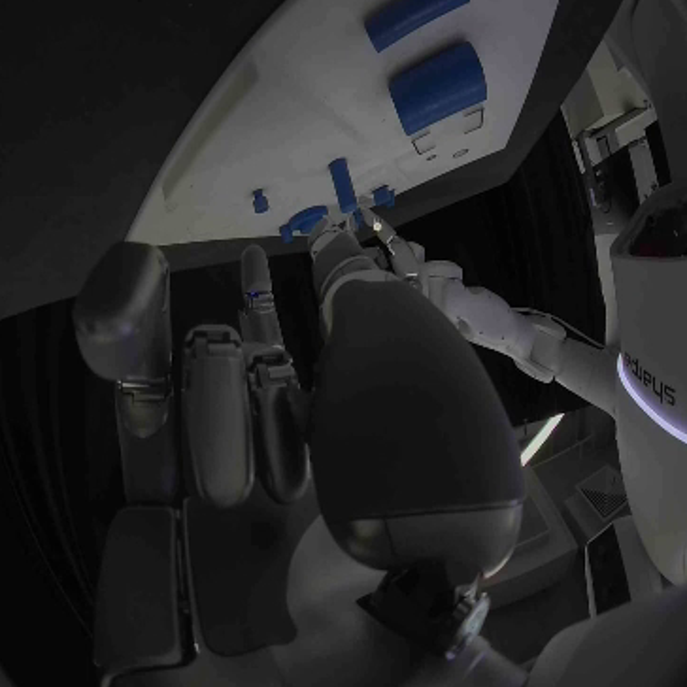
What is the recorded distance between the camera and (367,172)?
26.0cm

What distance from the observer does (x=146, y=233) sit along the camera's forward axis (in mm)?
177

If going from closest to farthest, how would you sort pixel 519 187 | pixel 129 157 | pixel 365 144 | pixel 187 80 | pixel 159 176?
pixel 187 80
pixel 129 157
pixel 159 176
pixel 365 144
pixel 519 187

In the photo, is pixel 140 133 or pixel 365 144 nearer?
pixel 140 133

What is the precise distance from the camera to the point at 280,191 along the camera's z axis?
0.693 ft

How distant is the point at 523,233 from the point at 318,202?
1.392m

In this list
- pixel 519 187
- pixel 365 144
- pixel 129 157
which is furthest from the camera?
pixel 519 187

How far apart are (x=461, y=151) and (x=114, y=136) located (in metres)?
0.352

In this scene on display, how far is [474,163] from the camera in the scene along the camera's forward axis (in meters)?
0.364

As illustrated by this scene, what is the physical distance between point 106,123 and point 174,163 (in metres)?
0.049

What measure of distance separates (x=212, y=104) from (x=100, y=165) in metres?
0.079

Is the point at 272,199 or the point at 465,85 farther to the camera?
the point at 272,199

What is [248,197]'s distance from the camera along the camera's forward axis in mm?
190

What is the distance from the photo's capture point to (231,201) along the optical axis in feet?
0.595

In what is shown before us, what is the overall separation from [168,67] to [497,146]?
0.408m

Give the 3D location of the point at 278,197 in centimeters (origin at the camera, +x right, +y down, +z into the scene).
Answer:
(-6.2, -11.3, 22.4)

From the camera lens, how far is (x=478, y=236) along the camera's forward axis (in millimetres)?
1242

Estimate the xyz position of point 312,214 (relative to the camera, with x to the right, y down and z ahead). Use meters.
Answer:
(-0.040, -0.138, 0.319)

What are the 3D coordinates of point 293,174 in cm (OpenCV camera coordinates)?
(-3.9, -11.1, 18.7)

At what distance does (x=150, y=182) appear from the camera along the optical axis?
0.131 m

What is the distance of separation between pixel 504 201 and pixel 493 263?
288mm

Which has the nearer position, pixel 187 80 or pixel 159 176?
pixel 187 80

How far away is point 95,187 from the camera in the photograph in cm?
10.2
